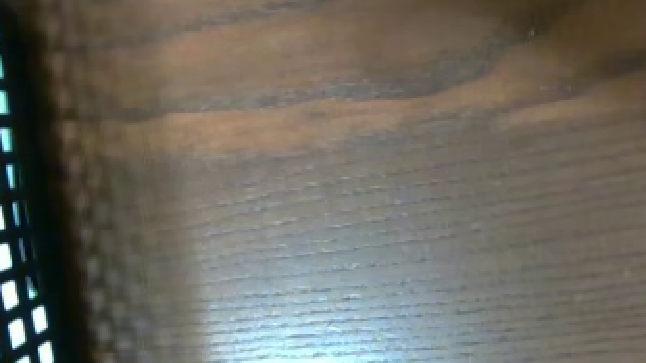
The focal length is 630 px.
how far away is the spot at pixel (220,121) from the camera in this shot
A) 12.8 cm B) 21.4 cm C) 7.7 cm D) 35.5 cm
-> B) 21.4 cm
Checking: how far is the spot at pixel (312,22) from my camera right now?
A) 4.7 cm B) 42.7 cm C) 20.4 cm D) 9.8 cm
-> C) 20.4 cm
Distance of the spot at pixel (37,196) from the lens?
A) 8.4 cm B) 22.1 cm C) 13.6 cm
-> B) 22.1 cm
